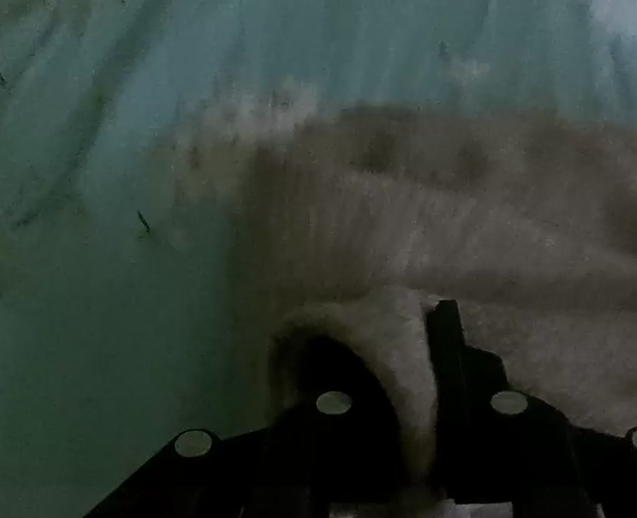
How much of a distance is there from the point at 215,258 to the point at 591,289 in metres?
0.142

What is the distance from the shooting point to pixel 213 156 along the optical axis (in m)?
0.188

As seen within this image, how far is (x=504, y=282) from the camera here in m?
0.154

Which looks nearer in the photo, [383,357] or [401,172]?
[383,357]

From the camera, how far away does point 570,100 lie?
21.1cm

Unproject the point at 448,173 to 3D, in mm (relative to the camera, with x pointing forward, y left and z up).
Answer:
(182, -53, 35)

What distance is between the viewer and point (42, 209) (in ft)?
0.582

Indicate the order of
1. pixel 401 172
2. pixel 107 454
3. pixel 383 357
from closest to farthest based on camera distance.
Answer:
pixel 383 357 < pixel 107 454 < pixel 401 172

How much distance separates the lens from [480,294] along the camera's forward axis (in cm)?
15.3

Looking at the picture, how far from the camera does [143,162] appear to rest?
0.186 meters

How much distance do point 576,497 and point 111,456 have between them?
5.83 inches

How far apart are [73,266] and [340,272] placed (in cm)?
11.0

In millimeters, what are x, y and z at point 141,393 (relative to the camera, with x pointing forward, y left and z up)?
(151, 65, -49)

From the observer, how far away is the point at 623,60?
0.722 ft

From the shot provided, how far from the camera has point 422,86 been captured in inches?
8.27

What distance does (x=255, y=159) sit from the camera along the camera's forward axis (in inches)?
7.36

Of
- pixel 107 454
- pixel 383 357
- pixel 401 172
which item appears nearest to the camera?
pixel 383 357

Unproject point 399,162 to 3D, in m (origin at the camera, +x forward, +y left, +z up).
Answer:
(0.186, -0.033, 0.040)

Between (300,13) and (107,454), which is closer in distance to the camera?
(107,454)

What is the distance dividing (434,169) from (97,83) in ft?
0.560

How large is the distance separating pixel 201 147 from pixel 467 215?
0.115m

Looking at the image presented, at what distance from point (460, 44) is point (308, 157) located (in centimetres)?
11.3

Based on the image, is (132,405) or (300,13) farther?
(300,13)
